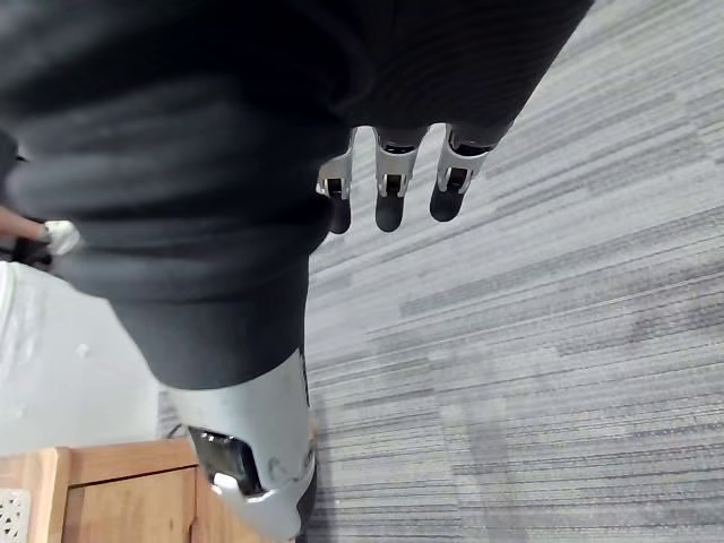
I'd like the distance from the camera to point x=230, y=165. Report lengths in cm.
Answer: 4.5cm from the camera.
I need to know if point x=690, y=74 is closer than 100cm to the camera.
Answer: Yes.
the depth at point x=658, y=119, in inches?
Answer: Somewhere near 20.4in.
